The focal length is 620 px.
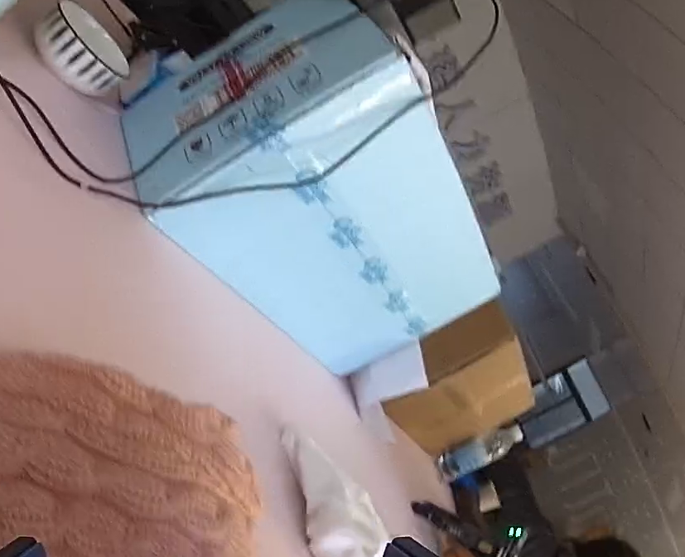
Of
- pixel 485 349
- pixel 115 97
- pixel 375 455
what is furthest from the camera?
pixel 485 349

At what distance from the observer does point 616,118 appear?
384.1cm

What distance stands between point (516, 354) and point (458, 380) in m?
0.12

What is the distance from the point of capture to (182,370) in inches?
17.99

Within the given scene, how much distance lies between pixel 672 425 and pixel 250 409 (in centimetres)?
572.4

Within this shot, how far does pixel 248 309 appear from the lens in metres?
0.70

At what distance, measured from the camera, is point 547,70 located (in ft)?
14.88

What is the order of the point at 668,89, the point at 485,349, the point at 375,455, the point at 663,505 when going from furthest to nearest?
the point at 663,505
the point at 668,89
the point at 485,349
the point at 375,455

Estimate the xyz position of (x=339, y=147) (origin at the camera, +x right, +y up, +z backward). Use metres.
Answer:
(0.000, 0.121, -0.565)

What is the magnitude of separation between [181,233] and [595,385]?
5900mm

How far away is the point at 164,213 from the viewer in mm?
554

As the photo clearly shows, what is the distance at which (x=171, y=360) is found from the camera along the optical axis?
0.45 meters

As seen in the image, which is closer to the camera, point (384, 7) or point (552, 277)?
point (384, 7)

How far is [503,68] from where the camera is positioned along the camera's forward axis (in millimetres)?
5127

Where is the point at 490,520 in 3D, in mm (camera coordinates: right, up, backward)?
(416, -618, -1530)

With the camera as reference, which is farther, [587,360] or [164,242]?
[587,360]

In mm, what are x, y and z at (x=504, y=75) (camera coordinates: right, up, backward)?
(1484, 1828, -5183)

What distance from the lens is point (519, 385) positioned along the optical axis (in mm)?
1232

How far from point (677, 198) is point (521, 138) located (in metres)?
2.27

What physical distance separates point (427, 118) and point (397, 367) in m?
0.43

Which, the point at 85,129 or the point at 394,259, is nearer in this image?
the point at 85,129

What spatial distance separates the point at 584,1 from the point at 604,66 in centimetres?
46.9

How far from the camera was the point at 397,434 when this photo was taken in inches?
44.31
